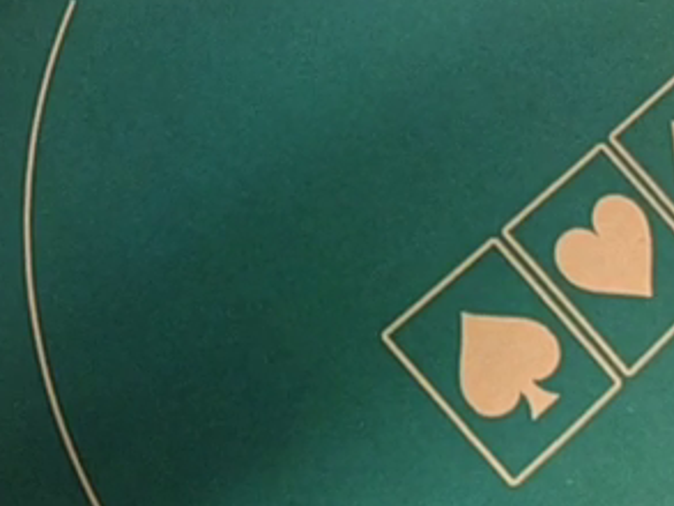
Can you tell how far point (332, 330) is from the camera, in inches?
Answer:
8.4 inches.
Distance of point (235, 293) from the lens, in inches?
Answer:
8.5 inches, roughly.
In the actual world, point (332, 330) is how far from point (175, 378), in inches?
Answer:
Close to 1.8 inches.
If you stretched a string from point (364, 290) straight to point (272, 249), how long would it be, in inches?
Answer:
Looks like 1.1 inches.
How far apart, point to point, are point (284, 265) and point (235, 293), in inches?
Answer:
They're about 0.6 inches apart.
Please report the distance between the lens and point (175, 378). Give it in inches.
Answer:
The depth is 8.3 inches.
